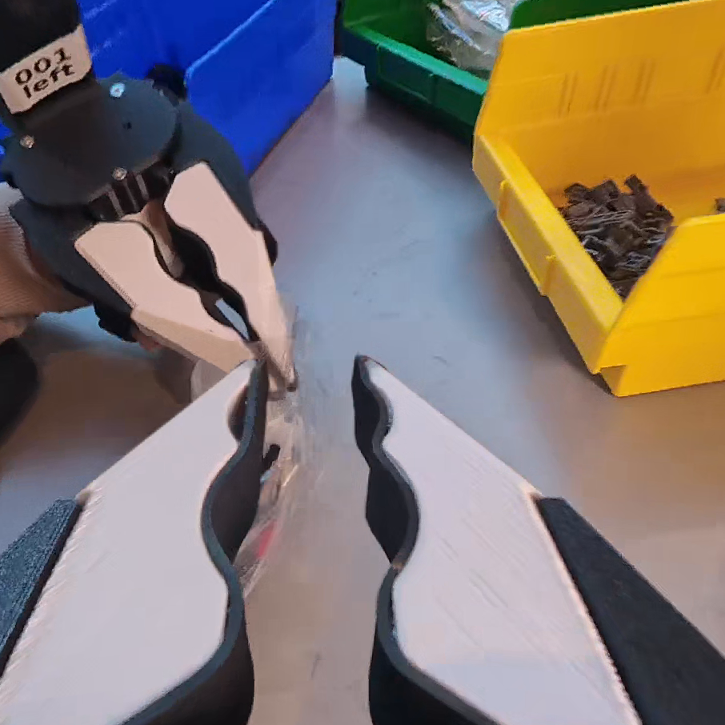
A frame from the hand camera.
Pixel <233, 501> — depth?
~3.8 inches
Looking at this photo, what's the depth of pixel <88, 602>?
~2.9 inches
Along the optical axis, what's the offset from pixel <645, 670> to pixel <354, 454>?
~9.2 inches
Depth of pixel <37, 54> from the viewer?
~9.7 inches
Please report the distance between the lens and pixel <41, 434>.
~12.8 inches
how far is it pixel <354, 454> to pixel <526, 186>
~7.1 inches
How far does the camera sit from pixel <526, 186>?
~14.6 inches
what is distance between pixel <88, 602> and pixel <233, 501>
~1.1 inches
